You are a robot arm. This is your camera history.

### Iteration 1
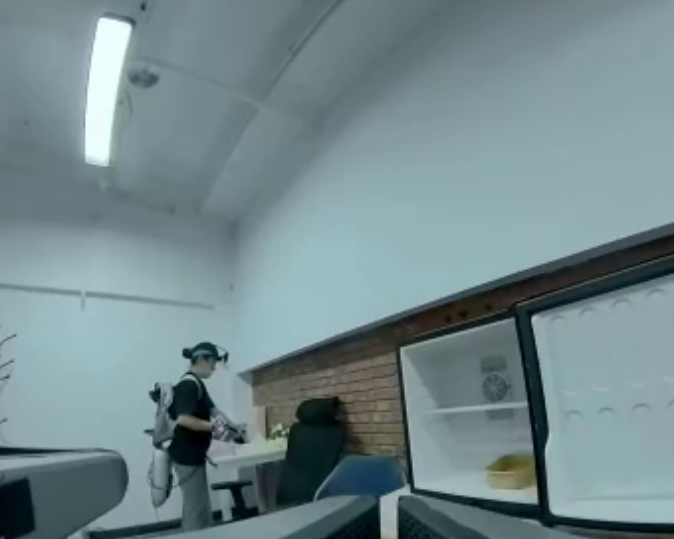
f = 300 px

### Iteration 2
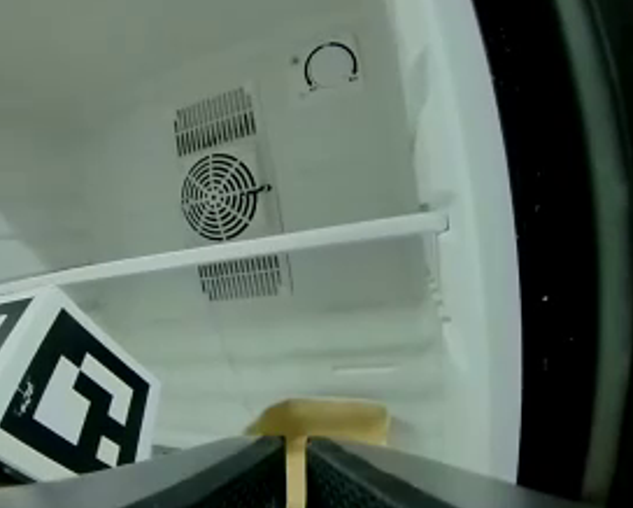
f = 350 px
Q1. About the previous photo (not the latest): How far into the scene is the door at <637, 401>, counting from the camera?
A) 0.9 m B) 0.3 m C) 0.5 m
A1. B)

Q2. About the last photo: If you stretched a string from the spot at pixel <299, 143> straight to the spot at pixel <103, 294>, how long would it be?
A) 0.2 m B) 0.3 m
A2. B)

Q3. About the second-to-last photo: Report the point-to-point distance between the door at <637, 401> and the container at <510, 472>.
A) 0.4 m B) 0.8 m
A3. A)

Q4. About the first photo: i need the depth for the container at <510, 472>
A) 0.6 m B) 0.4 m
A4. A)

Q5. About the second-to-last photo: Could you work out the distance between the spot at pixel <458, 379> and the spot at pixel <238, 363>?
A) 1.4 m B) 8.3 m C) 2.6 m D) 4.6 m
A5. C)

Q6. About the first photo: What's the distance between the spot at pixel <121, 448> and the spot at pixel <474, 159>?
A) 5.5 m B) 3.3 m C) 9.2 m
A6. B)

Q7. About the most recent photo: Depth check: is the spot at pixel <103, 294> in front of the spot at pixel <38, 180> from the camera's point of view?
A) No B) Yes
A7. A)

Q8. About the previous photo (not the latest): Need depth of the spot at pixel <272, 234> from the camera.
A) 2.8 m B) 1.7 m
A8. A)

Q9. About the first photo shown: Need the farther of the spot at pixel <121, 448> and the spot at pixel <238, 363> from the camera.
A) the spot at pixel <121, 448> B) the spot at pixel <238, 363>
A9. B)

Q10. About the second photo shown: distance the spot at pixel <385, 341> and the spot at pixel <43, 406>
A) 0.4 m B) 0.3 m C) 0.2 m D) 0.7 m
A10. B)

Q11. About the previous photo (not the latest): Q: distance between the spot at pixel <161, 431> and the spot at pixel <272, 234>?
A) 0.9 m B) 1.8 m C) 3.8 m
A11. B)

